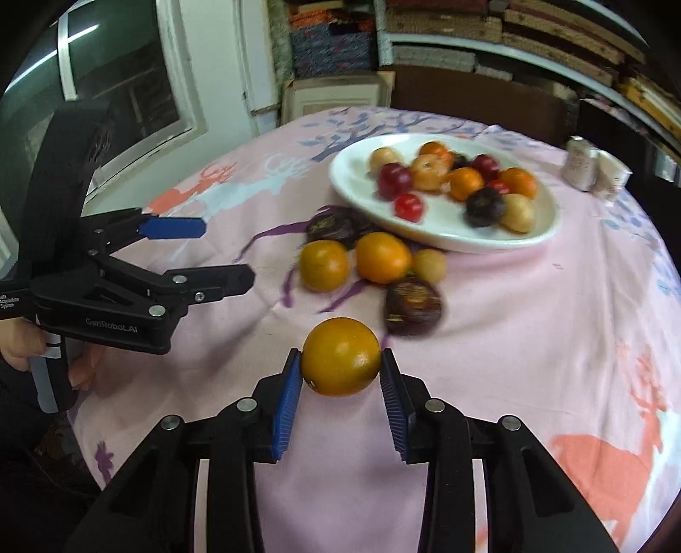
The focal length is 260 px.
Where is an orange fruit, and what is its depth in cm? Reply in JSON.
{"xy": [340, 357], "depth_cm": 10.7}
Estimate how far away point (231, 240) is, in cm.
24.7
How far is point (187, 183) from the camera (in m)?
0.359
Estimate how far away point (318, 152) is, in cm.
37.8
